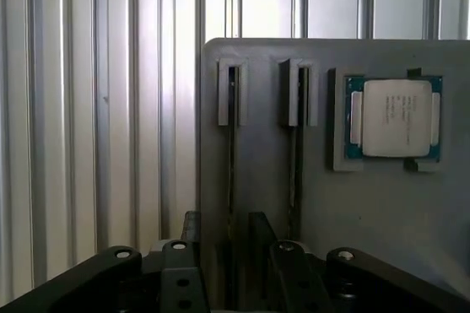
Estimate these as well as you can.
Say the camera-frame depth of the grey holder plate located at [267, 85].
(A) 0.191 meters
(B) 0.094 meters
(A) 0.191 meters
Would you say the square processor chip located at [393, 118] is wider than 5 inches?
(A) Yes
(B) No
(B) No
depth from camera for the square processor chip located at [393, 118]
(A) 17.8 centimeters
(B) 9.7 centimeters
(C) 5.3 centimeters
(A) 17.8 centimeters
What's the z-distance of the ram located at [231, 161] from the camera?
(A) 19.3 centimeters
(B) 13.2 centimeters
(A) 19.3 centimeters
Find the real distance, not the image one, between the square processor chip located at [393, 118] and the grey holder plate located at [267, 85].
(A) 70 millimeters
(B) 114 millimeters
(A) 70 millimeters
